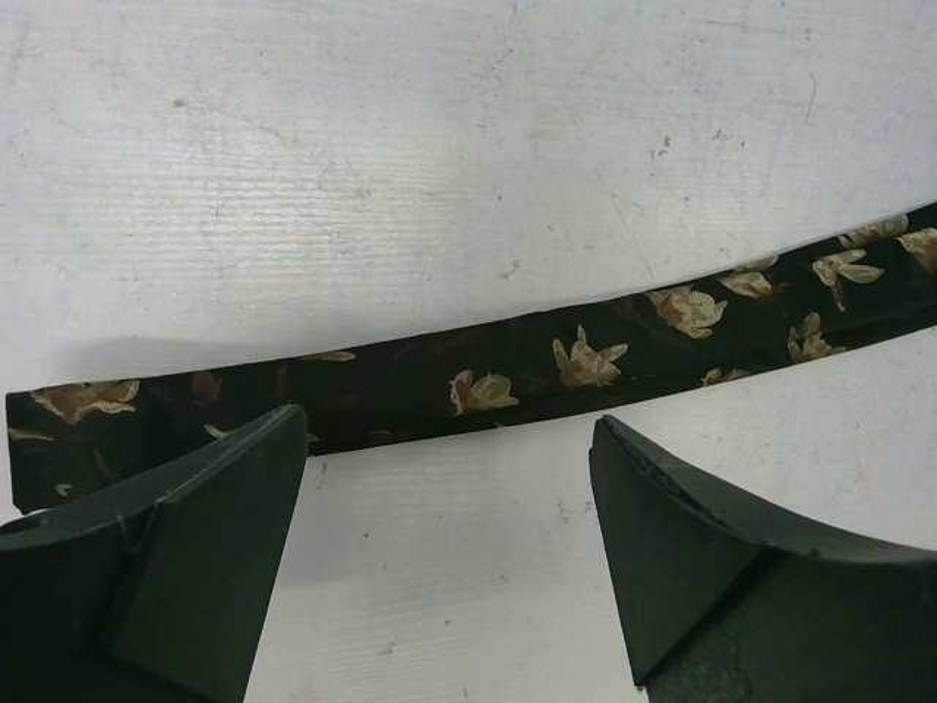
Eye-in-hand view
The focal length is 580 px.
What's the approach-axis offset to the fabric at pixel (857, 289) from the fingertips? No need to be exact.
=> approximately 99 mm
Which way should I jog the tool to line it up with the fabric, left or right?
=> right
